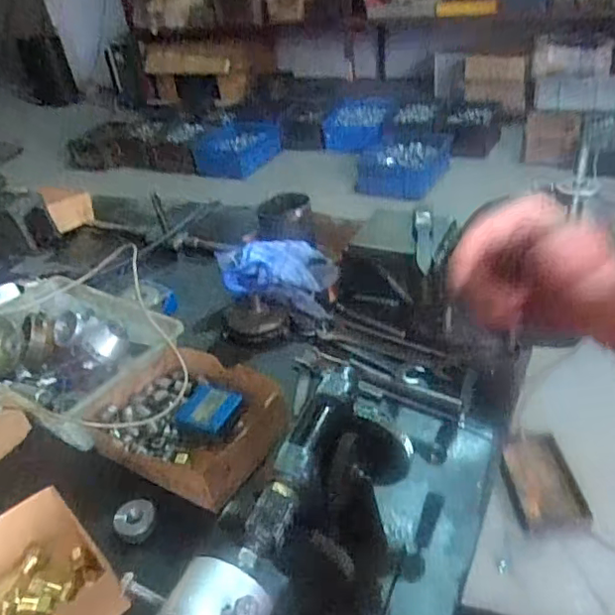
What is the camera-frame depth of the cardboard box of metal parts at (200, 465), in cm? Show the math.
Opposite edges: (118, 385), (265, 460)
Physical size across the view: about 16.5 cm
Size in the image = sqrt((265 - 118)^2 + (460 - 385)^2) = 165 px
Focal length: about 580 px
Depth = focal length * physical size / size in the image = 580 * 16.5 / 165 = 58.0 cm
